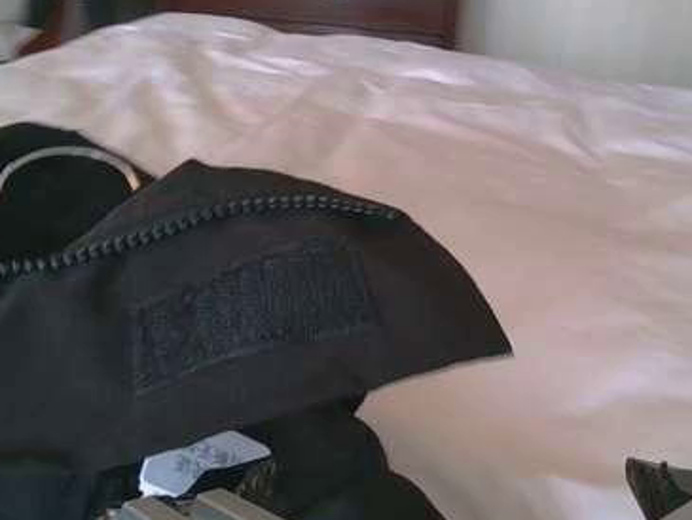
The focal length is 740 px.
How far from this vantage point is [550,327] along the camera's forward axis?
0.427 m

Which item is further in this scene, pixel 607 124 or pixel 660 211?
pixel 607 124

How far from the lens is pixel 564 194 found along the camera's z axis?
2.183ft

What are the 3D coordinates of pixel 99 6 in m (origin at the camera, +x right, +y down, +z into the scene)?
(-0.838, -0.866, 2.675)

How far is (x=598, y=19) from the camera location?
3.163 metres

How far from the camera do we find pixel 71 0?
8.973ft

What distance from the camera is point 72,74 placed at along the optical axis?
3.216ft

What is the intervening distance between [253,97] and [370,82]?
224 mm

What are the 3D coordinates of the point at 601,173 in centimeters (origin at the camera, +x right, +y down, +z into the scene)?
(26.9, -9.1, 76.5)

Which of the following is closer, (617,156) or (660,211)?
(660,211)

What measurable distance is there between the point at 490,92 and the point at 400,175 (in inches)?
21.40

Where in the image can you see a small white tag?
(201, 464)

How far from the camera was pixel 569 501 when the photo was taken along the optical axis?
0.973ft

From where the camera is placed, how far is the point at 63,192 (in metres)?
0.372

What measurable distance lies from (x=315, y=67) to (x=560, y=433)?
35.49 inches

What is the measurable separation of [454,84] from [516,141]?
1.209ft

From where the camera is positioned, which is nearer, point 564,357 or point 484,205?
point 564,357

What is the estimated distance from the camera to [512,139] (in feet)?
2.817
